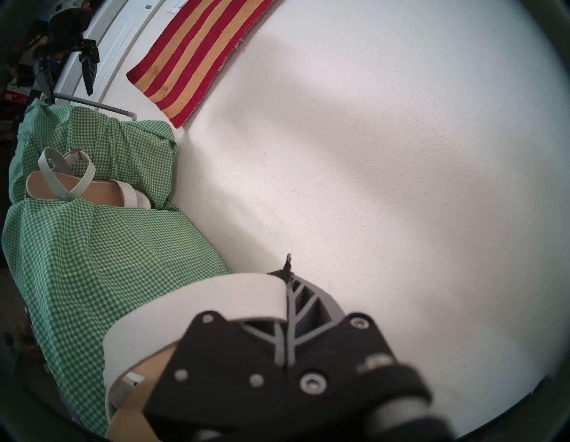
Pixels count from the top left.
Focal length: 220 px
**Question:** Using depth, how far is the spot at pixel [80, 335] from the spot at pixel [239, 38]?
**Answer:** 0.641 m

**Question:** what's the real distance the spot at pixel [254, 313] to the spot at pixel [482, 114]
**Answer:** 0.462 m

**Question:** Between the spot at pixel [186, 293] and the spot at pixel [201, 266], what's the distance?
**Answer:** 0.325 m

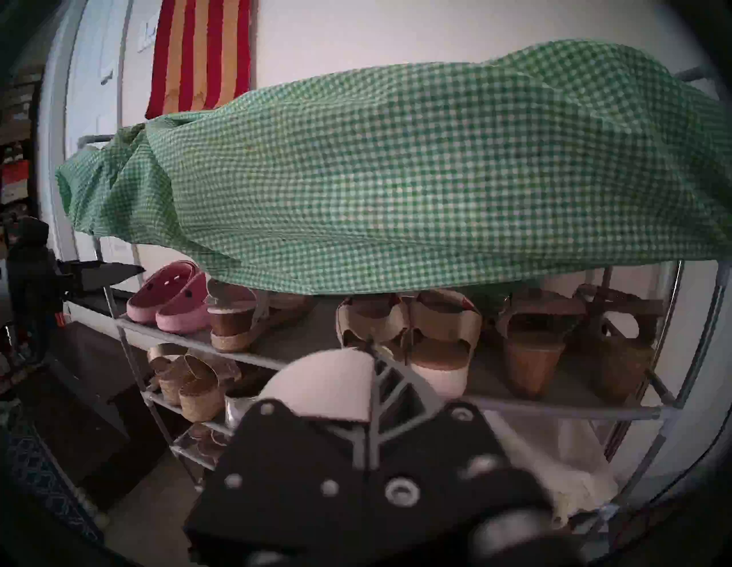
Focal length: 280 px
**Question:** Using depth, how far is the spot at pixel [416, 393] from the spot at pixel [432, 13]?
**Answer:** 0.609 m

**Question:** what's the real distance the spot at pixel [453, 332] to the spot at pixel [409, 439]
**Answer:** 0.263 m

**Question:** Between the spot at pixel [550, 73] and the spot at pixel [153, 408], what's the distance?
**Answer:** 0.809 m

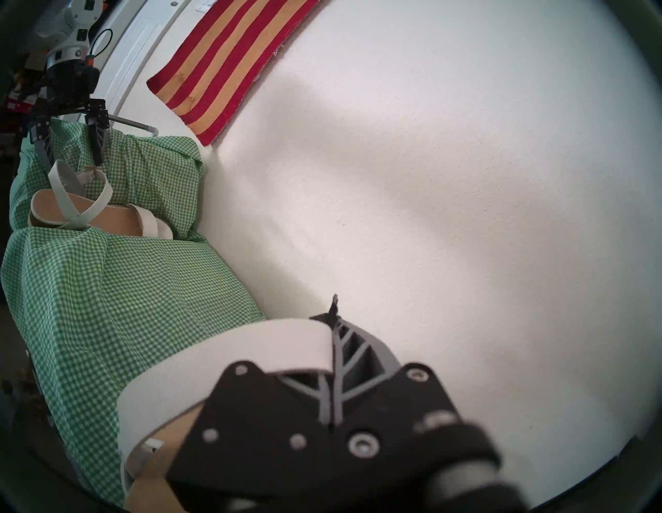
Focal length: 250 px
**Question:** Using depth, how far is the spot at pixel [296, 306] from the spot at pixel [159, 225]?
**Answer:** 0.302 m

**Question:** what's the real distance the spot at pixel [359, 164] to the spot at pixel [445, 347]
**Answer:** 0.325 m

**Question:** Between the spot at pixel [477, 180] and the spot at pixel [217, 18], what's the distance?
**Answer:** 0.764 m

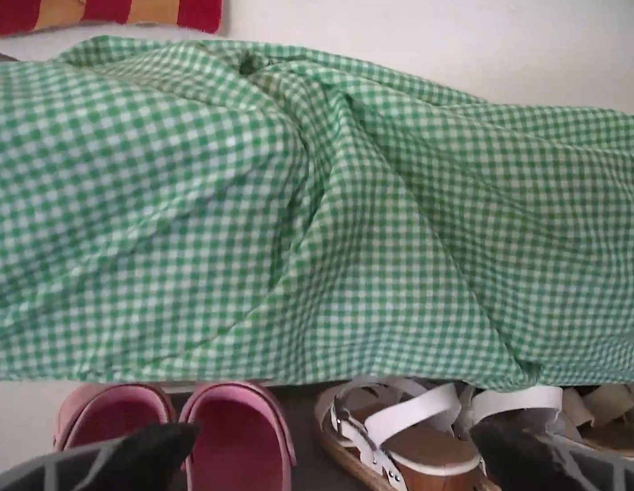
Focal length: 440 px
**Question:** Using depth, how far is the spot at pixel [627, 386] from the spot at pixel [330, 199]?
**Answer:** 0.380 m

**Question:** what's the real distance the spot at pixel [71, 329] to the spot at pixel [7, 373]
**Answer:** 0.037 m

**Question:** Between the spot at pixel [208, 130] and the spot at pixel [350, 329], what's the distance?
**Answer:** 0.110 m

